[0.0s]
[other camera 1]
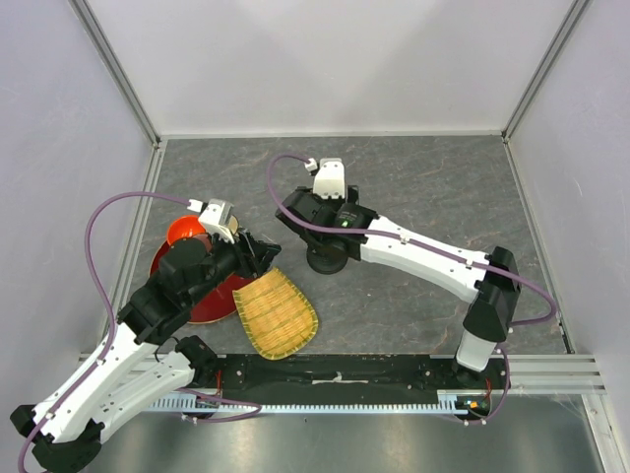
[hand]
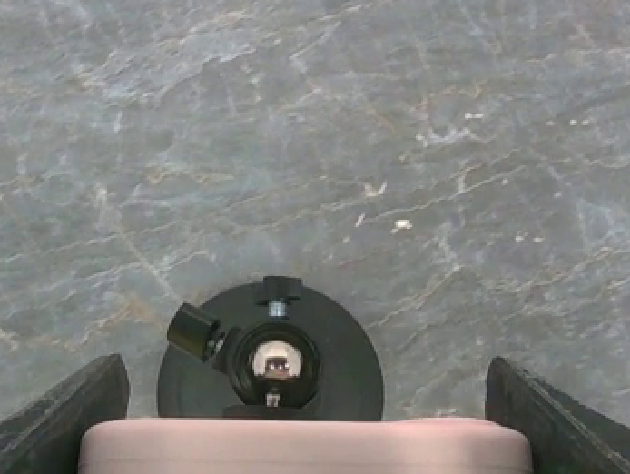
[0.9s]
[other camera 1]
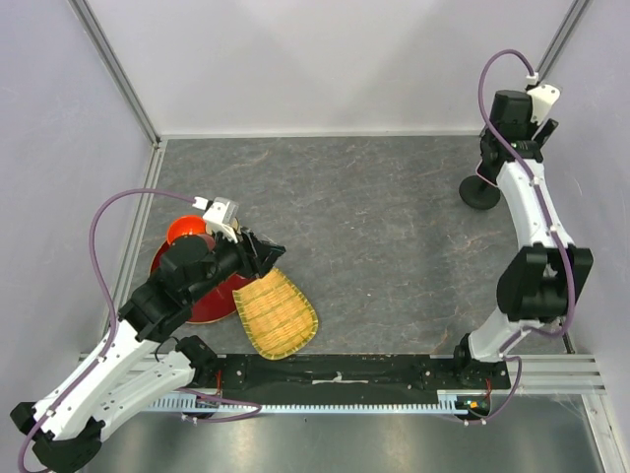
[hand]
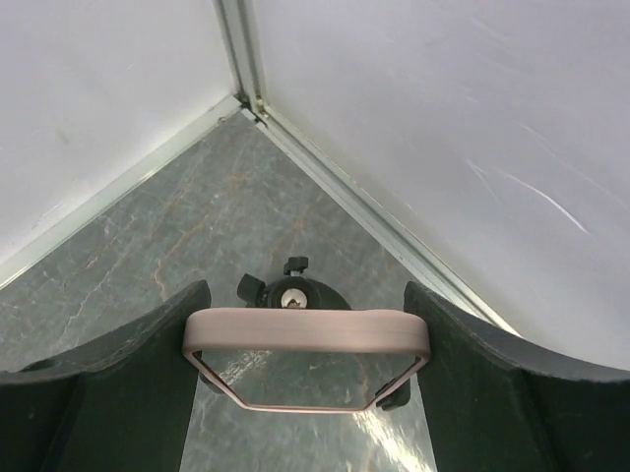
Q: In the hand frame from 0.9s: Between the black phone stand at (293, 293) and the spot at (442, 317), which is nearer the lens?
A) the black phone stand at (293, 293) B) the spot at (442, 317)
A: B
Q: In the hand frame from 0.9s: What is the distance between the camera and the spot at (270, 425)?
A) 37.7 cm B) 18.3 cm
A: A
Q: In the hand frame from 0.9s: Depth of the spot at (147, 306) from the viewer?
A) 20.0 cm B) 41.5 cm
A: B
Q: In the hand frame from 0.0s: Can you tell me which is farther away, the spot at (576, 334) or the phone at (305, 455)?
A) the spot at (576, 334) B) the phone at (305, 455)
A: A
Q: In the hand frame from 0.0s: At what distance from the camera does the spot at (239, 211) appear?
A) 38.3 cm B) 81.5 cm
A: A
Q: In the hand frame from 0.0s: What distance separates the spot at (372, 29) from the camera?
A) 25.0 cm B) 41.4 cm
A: B
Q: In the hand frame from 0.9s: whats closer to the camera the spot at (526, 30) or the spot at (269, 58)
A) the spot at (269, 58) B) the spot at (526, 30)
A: B
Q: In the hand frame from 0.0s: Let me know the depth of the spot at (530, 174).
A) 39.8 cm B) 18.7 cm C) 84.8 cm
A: A
